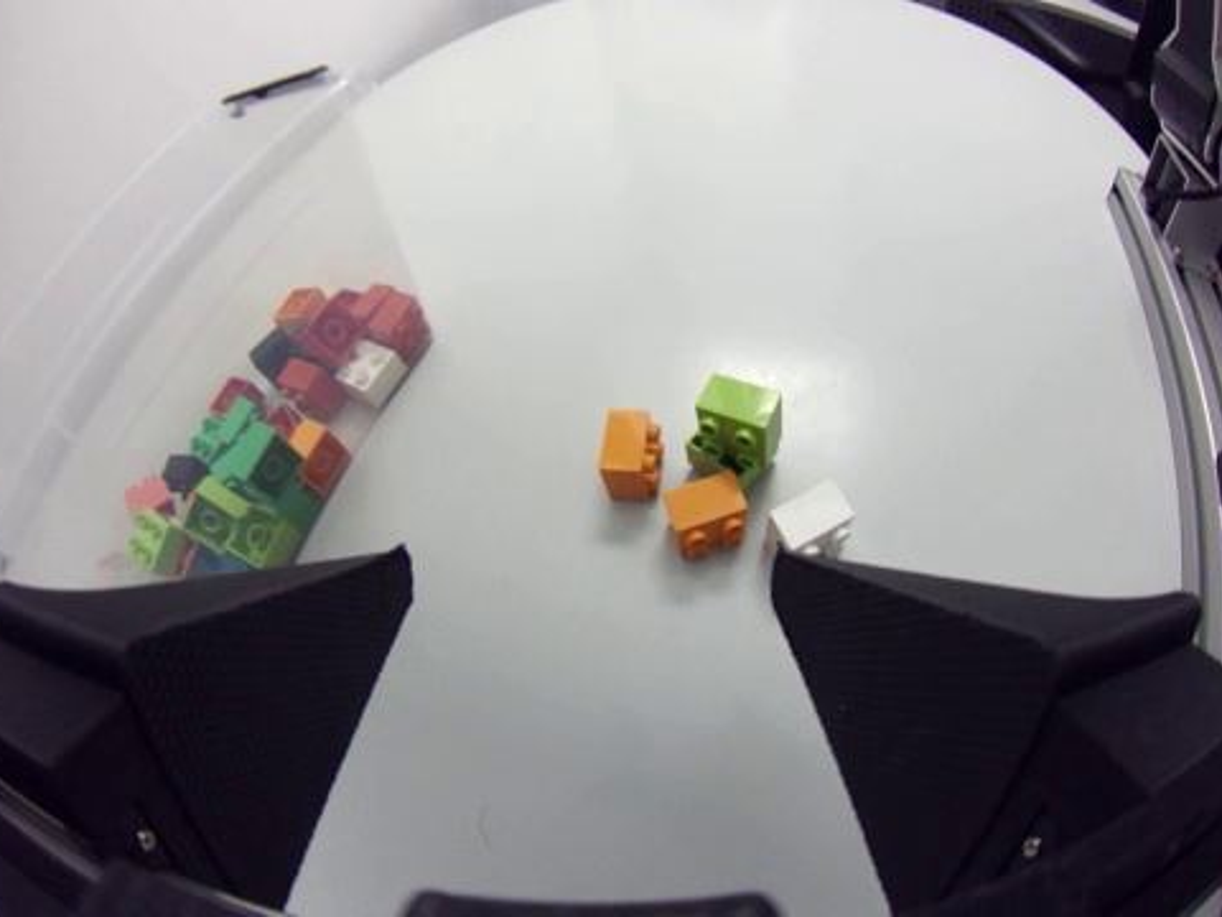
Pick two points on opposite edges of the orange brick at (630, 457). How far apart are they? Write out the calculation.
Actual size ≈ 4.4 cm
Edge pixels: (630, 408), (630, 503)
Apparent size = 503 - 408 = 95 px
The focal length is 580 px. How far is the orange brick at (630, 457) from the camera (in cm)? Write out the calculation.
Depth = focal length * actual size / apparent size = 580 * 4.4 / 95 = 26.9 cm
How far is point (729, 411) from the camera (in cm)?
22.6
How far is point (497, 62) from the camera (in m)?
0.634
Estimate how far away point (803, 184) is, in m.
0.378
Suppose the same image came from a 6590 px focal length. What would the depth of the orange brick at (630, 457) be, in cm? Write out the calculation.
Depth = focal length * actual size / apparent size = 6590 * 4.4 / 95 = 305.2 cm
